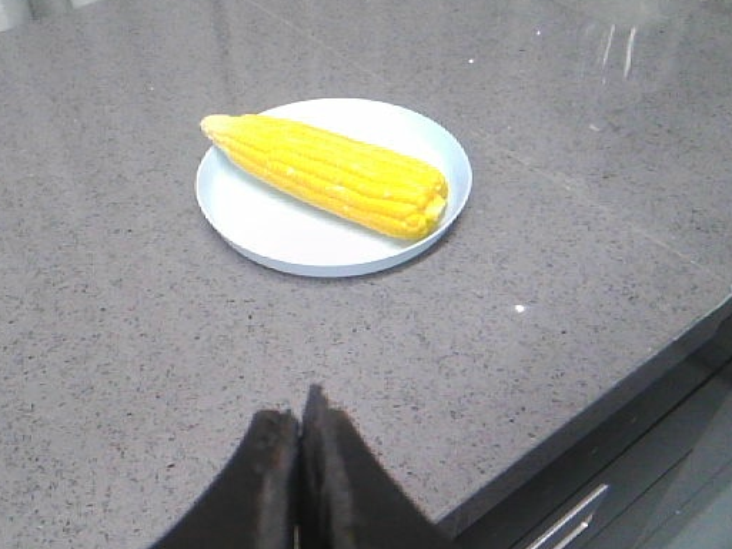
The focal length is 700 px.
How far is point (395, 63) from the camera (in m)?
0.606
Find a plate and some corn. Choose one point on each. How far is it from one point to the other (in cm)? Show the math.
Plate: at (294, 238), depth ≈ 44.8 cm
Corn: at (385, 190), depth ≈ 41.8 cm
Offset across the image ≈ 6.1 cm
Depth offset = 44.8 - 41.8 = 3.0 cm
Distance = √(offset across the image² + depth offset²) = √(6.1² + 3.0²) = 6.8 cm
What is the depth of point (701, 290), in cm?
40.4
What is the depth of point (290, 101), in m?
0.571
